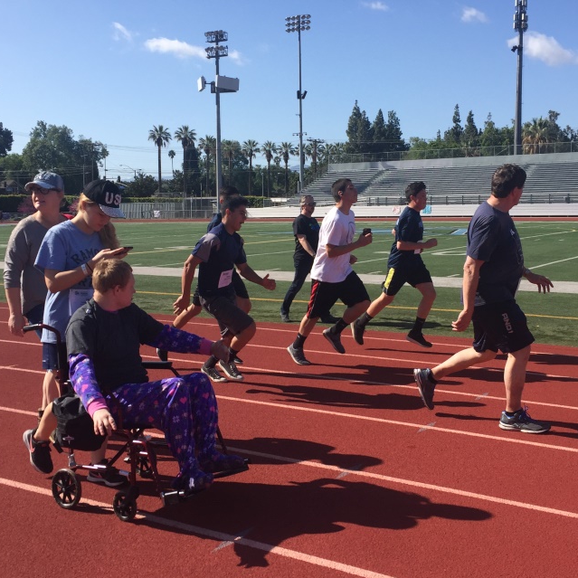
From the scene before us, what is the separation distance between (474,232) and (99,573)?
11.9ft

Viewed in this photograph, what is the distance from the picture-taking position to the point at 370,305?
9.09 metres

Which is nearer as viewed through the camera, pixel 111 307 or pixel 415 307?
pixel 111 307

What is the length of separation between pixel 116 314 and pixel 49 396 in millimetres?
1107

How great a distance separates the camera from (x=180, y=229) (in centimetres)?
4565

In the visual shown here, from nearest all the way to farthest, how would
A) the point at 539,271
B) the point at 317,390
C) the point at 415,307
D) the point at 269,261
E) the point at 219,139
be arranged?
the point at 317,390 < the point at 415,307 < the point at 539,271 < the point at 269,261 < the point at 219,139

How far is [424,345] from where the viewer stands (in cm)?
912

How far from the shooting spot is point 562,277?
16537 mm

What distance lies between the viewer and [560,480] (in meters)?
4.68

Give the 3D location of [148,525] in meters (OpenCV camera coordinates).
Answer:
(-0.81, 1.37, 4.19)

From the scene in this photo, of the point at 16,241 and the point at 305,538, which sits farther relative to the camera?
the point at 16,241

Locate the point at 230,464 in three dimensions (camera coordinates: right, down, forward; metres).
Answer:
(-0.35, 1.05, 4.32)

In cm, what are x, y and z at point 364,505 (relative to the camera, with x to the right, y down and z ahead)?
(46, 132, 439)

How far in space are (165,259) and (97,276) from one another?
19365 millimetres

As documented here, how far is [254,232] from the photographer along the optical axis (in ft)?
135

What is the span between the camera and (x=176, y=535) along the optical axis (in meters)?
4.04

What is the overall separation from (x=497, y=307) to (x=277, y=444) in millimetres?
2037

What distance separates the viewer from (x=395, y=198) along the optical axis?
219ft

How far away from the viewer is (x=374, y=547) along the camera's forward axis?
3.83m

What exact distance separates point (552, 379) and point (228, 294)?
347 cm

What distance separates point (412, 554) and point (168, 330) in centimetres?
202

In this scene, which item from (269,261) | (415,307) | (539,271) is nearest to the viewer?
(415,307)

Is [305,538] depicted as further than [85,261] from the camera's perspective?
No
